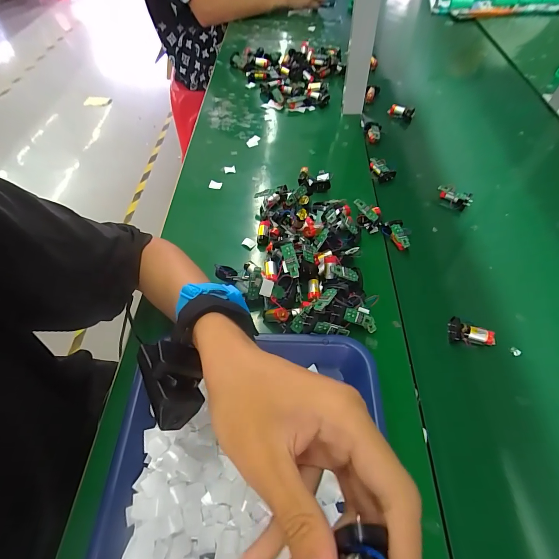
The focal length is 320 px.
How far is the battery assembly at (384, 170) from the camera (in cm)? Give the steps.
Endpoints: (370, 158), (391, 180)
Physical size ≈ 5.4 cm
Size in the image = √((391 − 370)² + (180 − 158)²) = 30 px
Distance from the camera = focal length × physical size / size in the image = 320 × 5.4 / 30 = 57.6 cm
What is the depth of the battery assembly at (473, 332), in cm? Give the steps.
Endpoints: (447, 329), (495, 334)
Physical size ≈ 5.8 cm
Size in the image = √((495 − 447)² + (334 − 329)²) = 48 px
Distance from the camera = focal length × physical size / size in the image = 320 × 5.8 / 48 = 38.7 cm
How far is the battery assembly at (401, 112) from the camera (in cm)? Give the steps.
Endpoints: (389, 108), (413, 116)
Physical size ≈ 5.3 cm
Size in the image = √((413 − 389)² + (116 − 108)²) = 25 px
Distance from the camera = focal length × physical size / size in the image = 320 × 5.3 / 25 = 67.8 cm
